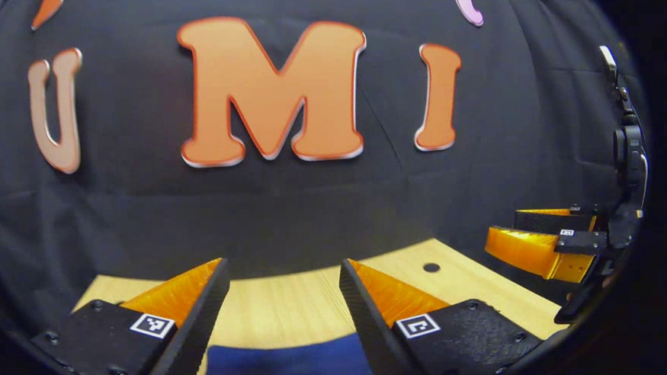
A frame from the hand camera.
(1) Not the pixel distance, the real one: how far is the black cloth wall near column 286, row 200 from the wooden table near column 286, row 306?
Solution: 33.0 centimetres.
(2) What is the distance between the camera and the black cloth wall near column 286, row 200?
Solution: 54.2 centimetres.
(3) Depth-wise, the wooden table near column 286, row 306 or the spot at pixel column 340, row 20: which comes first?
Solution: The spot at pixel column 340, row 20.
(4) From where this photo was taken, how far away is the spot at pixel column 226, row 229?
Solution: 52.6 centimetres.
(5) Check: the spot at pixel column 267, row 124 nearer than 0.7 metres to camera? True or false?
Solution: True.
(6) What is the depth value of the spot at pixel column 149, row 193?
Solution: 42.4 centimetres.
